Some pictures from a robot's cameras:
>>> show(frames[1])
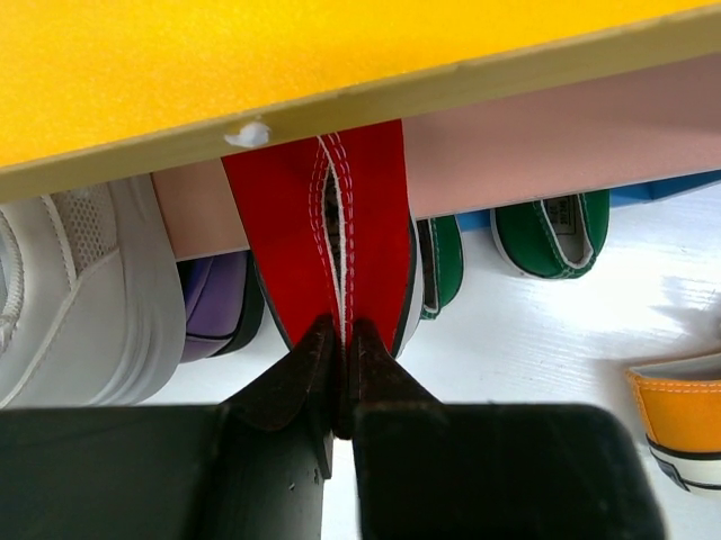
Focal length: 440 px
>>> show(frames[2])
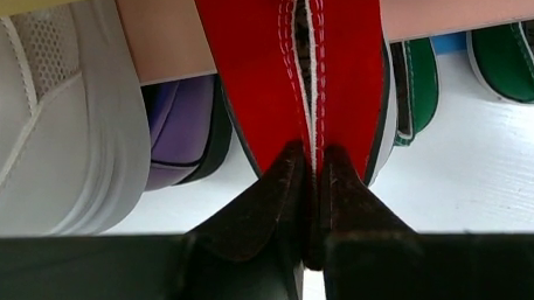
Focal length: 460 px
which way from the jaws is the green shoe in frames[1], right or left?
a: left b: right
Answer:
b: right
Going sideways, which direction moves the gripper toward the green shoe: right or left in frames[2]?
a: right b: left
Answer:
a: right
